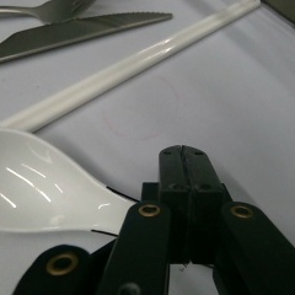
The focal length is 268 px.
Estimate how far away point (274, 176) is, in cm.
11.7
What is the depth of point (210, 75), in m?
0.14
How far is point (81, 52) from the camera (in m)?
0.15
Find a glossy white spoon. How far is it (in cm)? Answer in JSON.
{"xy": [17, 184], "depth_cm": 9.9}
